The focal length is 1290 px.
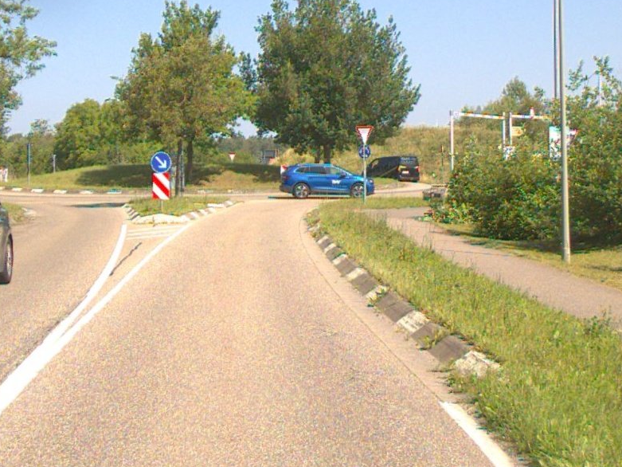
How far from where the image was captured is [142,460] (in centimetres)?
679

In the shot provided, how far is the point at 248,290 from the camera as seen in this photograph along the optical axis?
1663 cm

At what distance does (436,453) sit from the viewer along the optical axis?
23.4ft

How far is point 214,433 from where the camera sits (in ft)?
25.0

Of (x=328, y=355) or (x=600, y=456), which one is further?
(x=328, y=355)

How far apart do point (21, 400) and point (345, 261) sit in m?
13.0

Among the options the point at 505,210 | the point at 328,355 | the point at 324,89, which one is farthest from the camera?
the point at 324,89

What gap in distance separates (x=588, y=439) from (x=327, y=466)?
4.53 ft

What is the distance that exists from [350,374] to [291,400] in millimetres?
1122

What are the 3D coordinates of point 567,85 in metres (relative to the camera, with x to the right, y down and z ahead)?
(5.88, -3.24, 29.66)

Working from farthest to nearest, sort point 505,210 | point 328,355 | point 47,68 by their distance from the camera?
point 47,68 > point 505,210 > point 328,355

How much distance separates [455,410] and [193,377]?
203cm

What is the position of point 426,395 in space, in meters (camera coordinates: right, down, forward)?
(0.78, 1.06, 8.90)

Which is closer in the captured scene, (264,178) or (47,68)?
(47,68)

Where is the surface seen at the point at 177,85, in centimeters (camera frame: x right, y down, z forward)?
(-530, -558, 5073)

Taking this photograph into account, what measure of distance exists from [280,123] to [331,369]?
198 ft

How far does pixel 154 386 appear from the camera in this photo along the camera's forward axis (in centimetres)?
902

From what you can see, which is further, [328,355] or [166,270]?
[166,270]

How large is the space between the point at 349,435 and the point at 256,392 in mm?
1604

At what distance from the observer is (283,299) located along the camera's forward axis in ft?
50.8

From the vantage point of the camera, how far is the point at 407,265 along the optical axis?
18.8 metres

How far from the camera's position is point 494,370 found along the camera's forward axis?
29.5ft

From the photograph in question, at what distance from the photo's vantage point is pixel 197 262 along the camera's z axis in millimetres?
21222
